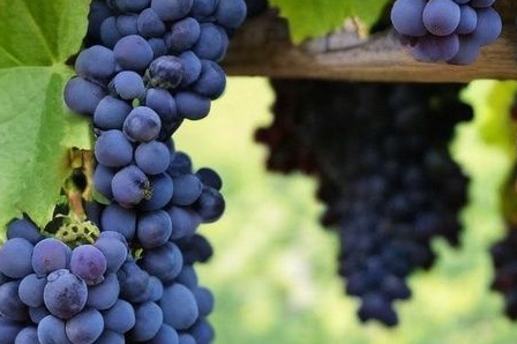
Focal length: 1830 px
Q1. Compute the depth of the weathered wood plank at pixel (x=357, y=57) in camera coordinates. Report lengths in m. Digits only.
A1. 0.771

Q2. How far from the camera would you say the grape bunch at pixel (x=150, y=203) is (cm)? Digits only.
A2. 67.2

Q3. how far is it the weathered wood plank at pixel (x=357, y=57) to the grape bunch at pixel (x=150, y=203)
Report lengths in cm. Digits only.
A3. 14.2

